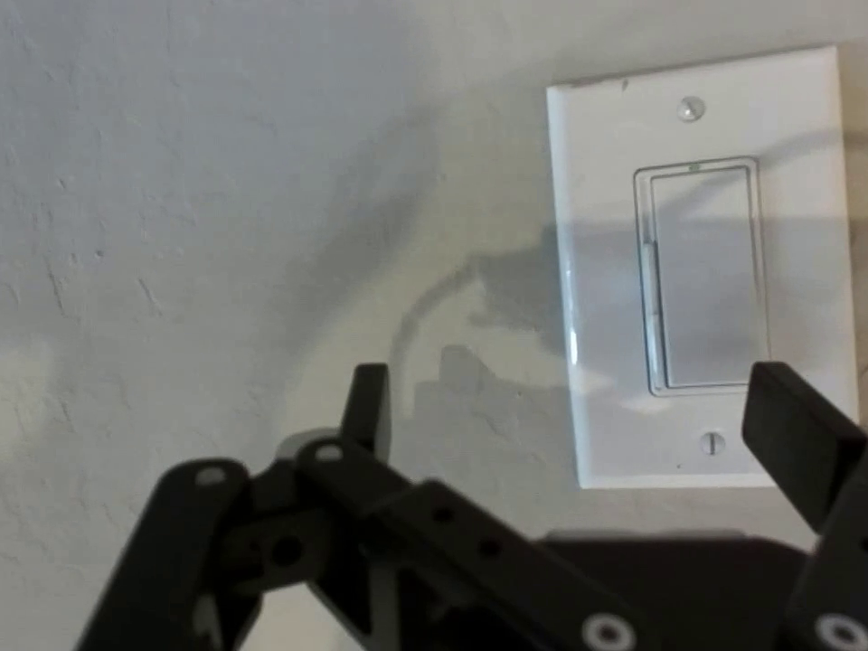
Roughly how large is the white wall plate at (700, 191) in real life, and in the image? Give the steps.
Actual span ≈ 12.1 cm
Edge pixels: (691, 68), (721, 485)
Span in pixels = sqrt((721 - 691)^2 + (485 - 68)^2) = 418 px
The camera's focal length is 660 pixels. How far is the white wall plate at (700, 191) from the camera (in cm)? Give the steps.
Distance from the camera = focal length * actual span / span in pixels = 660 * 12.1 / 418 = 19.1 cm
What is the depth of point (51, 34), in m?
0.239
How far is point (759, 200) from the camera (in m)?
0.187
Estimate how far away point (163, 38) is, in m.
0.230
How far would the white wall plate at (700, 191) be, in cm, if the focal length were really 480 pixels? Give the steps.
Distance from the camera = focal length * actual span / span in pixels = 480 * 12.1 / 418 = 13.9 cm
